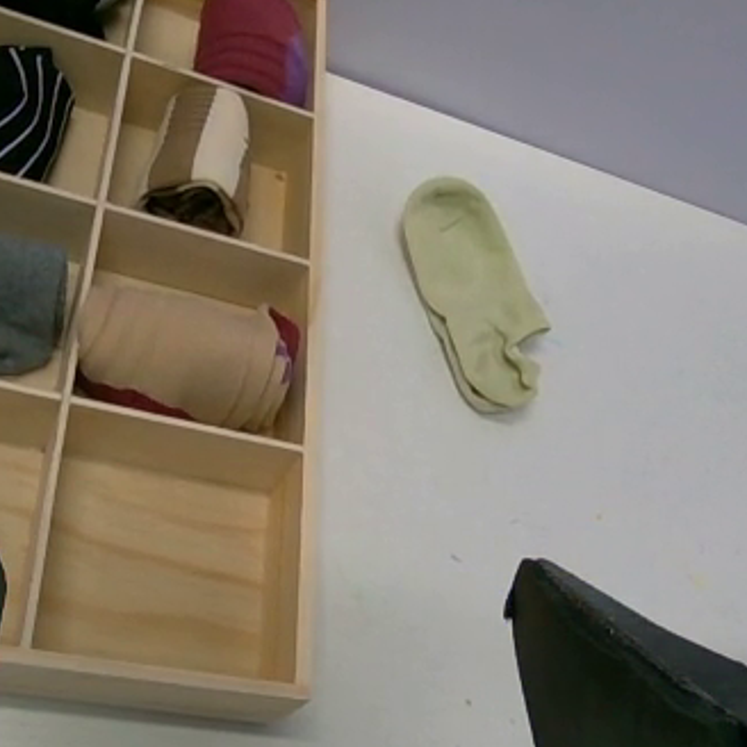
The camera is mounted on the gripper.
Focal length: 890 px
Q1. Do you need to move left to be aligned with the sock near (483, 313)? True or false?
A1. false

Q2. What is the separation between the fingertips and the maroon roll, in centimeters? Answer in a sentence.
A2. The gap between the jaw tips and the maroon roll is about 44.1 cm.

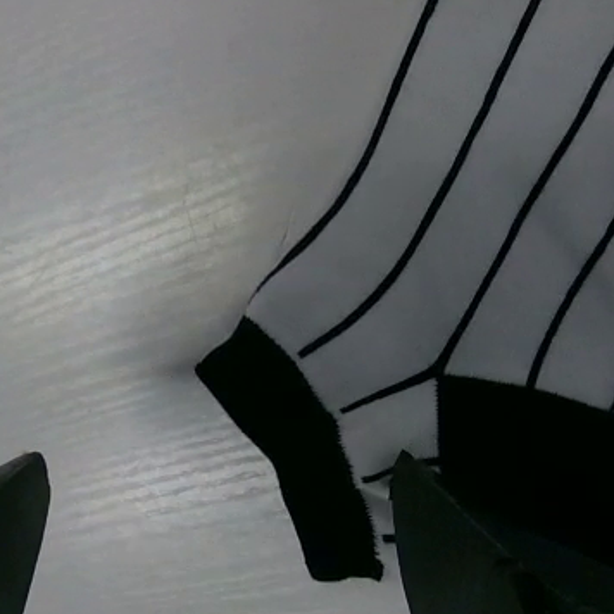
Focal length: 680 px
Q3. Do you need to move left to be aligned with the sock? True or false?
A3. false

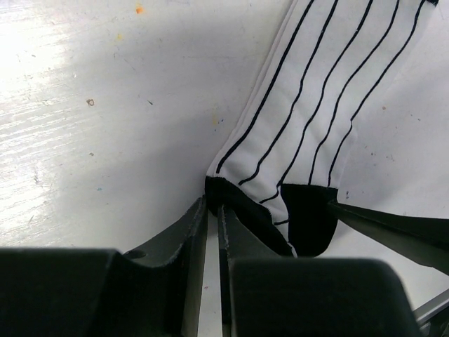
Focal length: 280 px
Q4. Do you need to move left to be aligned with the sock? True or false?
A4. false

